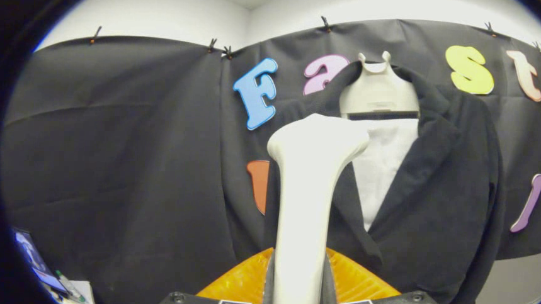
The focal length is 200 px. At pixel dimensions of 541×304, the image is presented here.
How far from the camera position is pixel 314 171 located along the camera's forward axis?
0.137 meters

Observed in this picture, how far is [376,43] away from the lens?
620 millimetres

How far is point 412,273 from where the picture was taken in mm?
191

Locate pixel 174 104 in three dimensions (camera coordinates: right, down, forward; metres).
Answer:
(-0.439, -0.250, 0.824)

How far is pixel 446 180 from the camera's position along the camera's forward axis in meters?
0.198

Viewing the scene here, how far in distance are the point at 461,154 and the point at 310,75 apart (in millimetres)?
701

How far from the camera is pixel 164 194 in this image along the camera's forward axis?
761mm

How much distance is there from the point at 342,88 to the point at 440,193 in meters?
0.251

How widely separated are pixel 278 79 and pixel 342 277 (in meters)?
0.906

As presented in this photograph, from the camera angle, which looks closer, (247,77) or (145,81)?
(145,81)

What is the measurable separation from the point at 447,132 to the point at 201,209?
0.942 metres

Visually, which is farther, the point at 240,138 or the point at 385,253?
the point at 240,138

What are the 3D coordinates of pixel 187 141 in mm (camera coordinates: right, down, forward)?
(-376, -62, 868)

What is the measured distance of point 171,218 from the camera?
30.11 inches

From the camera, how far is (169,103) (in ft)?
2.628

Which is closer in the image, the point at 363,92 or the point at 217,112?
the point at 363,92

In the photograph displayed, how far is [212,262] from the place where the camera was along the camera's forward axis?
853mm

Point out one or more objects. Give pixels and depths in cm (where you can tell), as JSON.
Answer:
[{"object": "white hanger stand", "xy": [378, 94]}, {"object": "white garment steamer", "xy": [305, 204], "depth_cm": 12.3}, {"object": "black jacket", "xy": [434, 204], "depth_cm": 20.3}, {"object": "screen", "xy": [36, 260]}]
